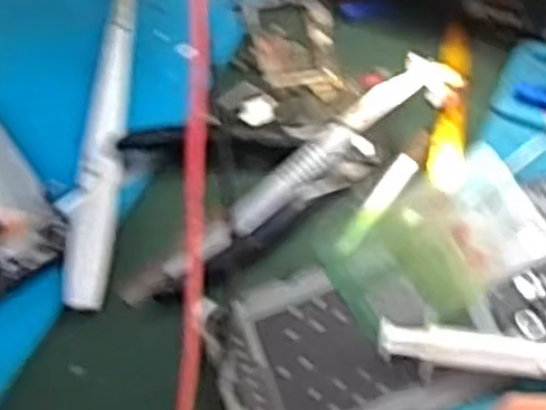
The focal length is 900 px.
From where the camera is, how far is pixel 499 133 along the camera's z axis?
1.247 feet

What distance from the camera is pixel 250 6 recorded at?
0.429 m

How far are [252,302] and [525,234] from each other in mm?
112

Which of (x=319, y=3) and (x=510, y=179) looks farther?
(x=319, y=3)

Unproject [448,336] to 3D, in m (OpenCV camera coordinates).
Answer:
(0.065, 0.049, 0.329)

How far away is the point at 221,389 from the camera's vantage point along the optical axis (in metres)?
0.346

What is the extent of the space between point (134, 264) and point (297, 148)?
0.276 ft

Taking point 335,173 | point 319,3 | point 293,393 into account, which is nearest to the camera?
point 293,393

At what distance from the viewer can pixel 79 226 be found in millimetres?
383

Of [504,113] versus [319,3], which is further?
[319,3]

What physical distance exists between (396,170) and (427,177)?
0.013 metres

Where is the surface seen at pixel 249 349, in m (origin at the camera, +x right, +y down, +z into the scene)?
(-0.009, 0.056, 0.351)

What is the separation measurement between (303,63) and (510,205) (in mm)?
120

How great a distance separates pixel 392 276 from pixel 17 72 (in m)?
0.203

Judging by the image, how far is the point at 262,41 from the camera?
421 millimetres

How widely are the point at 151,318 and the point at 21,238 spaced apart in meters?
0.064

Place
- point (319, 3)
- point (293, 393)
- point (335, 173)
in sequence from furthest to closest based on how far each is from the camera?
point (319, 3)
point (335, 173)
point (293, 393)

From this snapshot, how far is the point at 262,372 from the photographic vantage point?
348 mm

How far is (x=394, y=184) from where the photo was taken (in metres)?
0.376

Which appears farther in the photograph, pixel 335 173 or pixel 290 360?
pixel 335 173

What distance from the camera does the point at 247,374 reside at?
0.348 m

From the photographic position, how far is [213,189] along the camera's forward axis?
0.339 metres

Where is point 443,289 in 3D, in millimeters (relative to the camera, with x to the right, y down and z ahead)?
(67, 33, 347)
